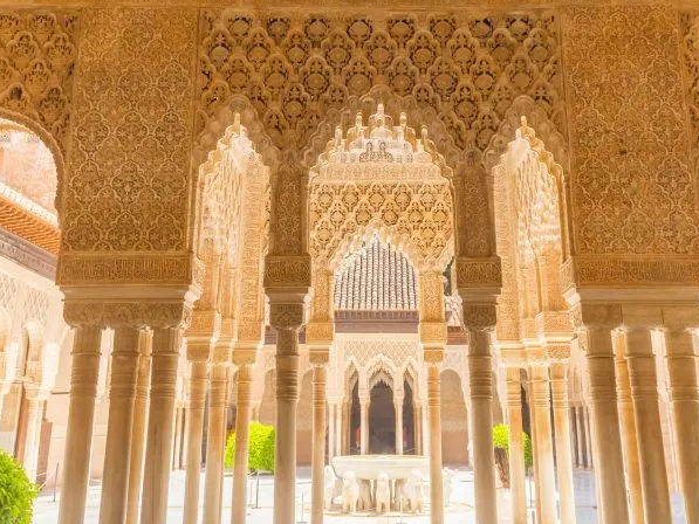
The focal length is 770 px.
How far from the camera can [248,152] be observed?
739 cm

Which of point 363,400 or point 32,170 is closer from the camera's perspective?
point 32,170

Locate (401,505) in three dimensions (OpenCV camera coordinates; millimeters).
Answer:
(828, 3872, 12433)

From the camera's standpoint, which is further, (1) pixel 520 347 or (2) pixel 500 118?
(1) pixel 520 347

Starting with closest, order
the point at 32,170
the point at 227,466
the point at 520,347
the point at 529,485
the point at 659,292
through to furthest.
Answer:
the point at 659,292, the point at 520,347, the point at 32,170, the point at 529,485, the point at 227,466

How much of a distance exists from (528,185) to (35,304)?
9217mm

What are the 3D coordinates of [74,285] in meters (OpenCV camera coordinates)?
(-1.65, 0.14, 4.74)

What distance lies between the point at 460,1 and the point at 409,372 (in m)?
15.0

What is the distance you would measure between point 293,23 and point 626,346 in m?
3.01

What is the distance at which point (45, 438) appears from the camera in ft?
58.0

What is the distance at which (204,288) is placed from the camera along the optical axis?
6938 mm

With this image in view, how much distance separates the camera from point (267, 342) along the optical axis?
18.7 metres

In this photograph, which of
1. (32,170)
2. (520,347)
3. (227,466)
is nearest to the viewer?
(520,347)

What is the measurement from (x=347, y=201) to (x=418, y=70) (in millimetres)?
2755

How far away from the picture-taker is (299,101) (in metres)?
4.99

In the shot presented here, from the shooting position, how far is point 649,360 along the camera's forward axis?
189 inches

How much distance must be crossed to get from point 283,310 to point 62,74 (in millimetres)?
2091

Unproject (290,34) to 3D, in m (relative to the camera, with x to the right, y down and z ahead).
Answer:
(-0.38, -1.50, 5.07)

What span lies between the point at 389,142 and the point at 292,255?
2.78 m

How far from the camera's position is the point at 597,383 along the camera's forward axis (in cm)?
482

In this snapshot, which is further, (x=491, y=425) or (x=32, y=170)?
(x=32, y=170)

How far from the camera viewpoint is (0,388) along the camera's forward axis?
11635mm

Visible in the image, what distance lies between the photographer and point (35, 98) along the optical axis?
4976mm
